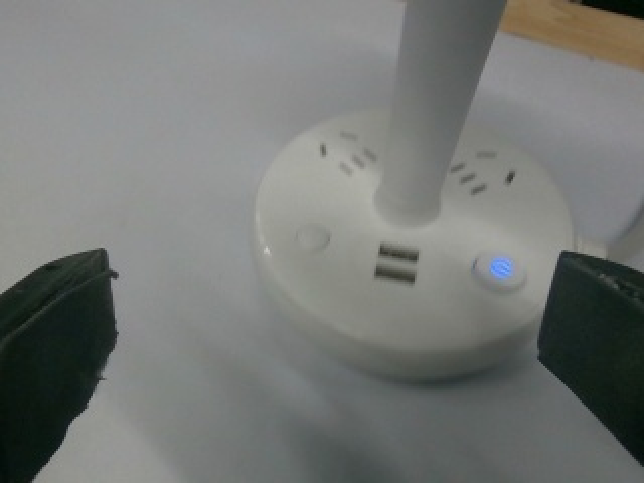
Prompt: How far away from the viewer does the spot at x=642, y=375 sit?
(A) 0.072 m
(B) 0.122 m
Response: A

Prompt: What distance is the spot at x=447, y=186 from the camera at?
(A) 0.368 m
(B) 0.080 m
(C) 0.787 m
(D) 0.172 m
Response: D

Prompt: Give me the depth of the spot at x=153, y=248.
(A) 0.346 m
(B) 0.104 m
(C) 0.190 m
Response: C

Prompt: is the spot at x=99, y=224 more distant from the lens than the spot at x=634, y=29
(A) Yes
(B) No
Response: B

Prompt: Please report the distance between the lens and the spot at x=371, y=423.
(A) 0.083 m
(B) 0.150 m
Response: B

Prompt: Work out how far the spot at x=294, y=226 is from the camera's viewpoint.
(A) 0.898 m
(B) 0.506 m
(C) 0.285 m
(D) 0.161 m
Response: D

